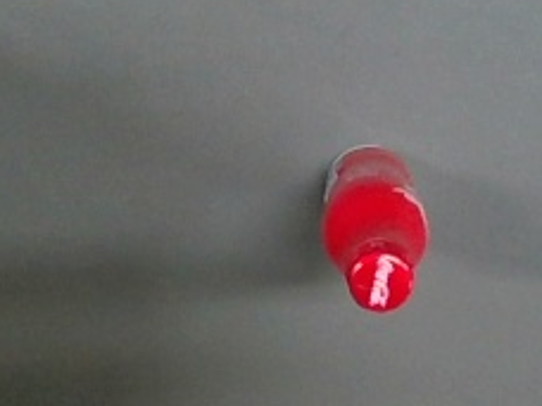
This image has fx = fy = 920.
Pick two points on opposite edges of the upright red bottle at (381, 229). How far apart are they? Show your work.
Actual span ≈ 5.3 cm
Edges: (322, 229), (429, 229)
Apparent span = 429 − 322 = 107 px
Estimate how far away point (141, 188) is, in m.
0.57
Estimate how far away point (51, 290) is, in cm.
59.1
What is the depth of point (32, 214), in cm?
57.9
